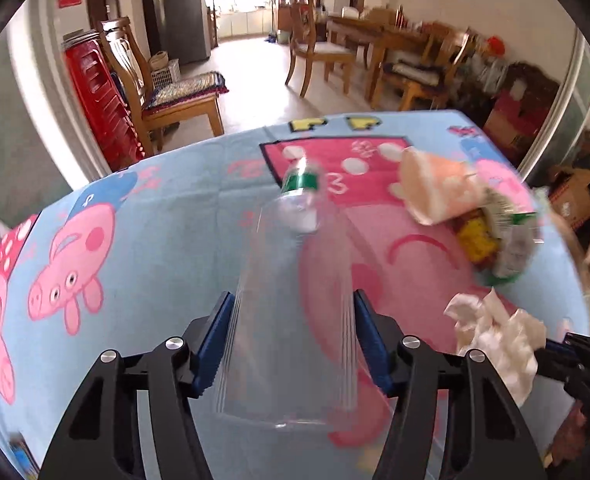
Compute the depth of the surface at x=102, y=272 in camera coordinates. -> 179 millimetres
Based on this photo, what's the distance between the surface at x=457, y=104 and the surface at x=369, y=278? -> 1884 millimetres
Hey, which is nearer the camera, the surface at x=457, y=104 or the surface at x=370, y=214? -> the surface at x=370, y=214
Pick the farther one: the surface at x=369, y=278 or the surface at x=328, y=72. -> the surface at x=328, y=72
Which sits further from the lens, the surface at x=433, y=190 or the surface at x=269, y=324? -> the surface at x=433, y=190
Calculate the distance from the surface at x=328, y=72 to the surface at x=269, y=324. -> 2706 millimetres
